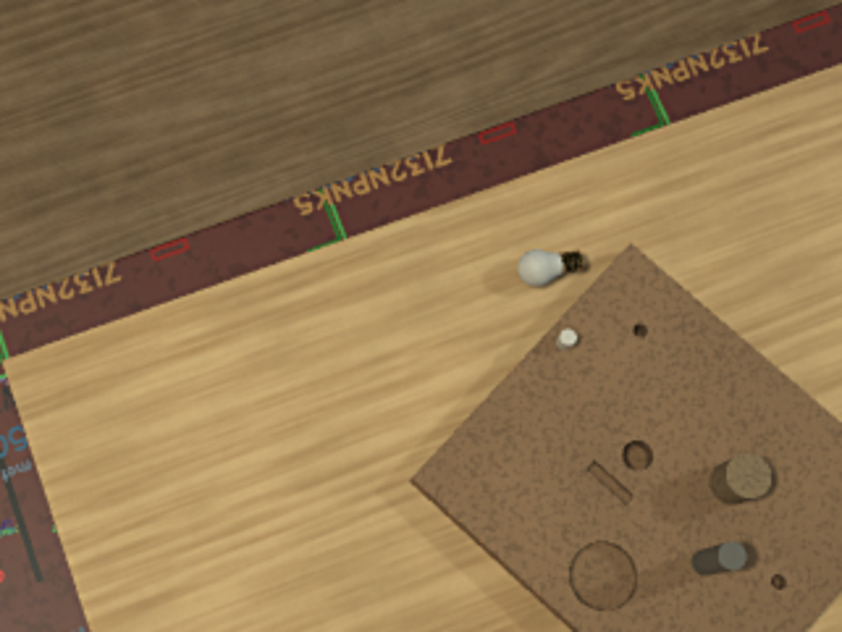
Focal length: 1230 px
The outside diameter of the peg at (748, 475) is 0.9 in.
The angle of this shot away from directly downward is 16°.
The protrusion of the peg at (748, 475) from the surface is 1.1 in.
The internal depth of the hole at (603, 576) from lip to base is 0.3 in.
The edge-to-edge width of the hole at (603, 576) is 1.4 in.
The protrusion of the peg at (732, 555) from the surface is 1.7 in.
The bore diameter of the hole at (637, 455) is 0.6 in.
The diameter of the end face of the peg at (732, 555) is 0.5 in.
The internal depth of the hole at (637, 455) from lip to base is 0.5 in.
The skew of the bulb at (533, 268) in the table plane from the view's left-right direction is 12°.
